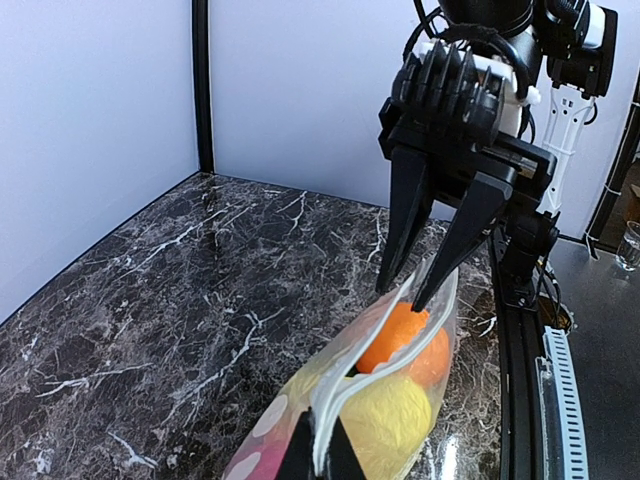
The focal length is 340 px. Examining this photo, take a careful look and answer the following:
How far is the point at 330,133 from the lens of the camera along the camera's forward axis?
0.768 m

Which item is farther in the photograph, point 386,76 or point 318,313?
point 386,76

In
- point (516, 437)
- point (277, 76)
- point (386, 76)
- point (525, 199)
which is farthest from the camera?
point (277, 76)

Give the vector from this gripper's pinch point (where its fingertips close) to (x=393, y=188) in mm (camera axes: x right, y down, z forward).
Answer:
(41, -82, 84)

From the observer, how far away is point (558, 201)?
0.424m

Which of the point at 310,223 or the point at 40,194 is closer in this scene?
the point at 40,194

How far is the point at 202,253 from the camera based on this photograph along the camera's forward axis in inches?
22.26

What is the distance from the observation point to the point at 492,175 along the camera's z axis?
0.507ft

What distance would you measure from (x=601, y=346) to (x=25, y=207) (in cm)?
97.0

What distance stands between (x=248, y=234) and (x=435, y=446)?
46.2cm

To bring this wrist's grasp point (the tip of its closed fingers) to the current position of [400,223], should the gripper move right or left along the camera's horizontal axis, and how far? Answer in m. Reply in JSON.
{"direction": "right", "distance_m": 0.044}

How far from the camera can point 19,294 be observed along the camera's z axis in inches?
17.09

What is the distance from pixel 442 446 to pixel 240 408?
0.310 metres

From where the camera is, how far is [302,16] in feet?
2.094

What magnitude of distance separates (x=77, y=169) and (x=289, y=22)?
536mm

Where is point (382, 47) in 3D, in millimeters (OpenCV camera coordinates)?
(147, -400, 621)

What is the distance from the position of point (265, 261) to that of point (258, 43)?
51.8 centimetres

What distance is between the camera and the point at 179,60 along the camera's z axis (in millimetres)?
698

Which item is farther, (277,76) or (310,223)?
(277,76)

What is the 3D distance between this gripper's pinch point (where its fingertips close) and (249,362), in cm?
32.4

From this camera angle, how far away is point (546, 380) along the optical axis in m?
0.358

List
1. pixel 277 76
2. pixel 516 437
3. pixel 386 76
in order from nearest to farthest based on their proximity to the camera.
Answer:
pixel 516 437, pixel 386 76, pixel 277 76

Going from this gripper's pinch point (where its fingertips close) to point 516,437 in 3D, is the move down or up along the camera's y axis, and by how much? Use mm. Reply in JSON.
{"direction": "down", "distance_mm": 171}

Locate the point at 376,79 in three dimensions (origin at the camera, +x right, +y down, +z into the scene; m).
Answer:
(0.138, -0.342, 0.664)

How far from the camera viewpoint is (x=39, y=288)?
47.5 cm

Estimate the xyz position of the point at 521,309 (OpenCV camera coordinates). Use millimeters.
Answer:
(335, 109, 469)

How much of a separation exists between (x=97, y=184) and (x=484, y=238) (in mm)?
658
